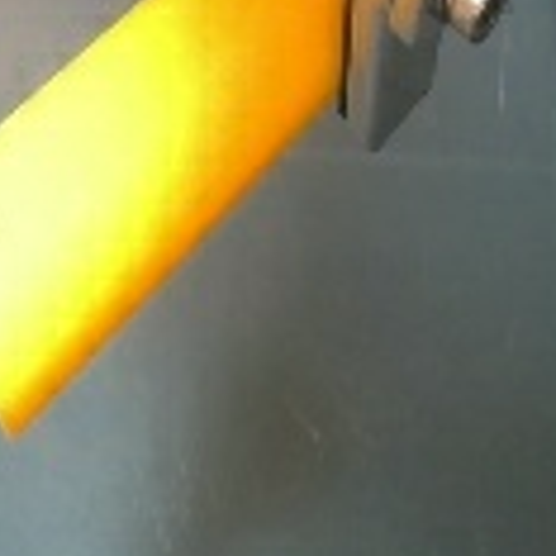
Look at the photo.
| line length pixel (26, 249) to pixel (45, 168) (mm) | 11 |
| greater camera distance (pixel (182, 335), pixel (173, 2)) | pixel (182, 335) |
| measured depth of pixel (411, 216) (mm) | 253 |
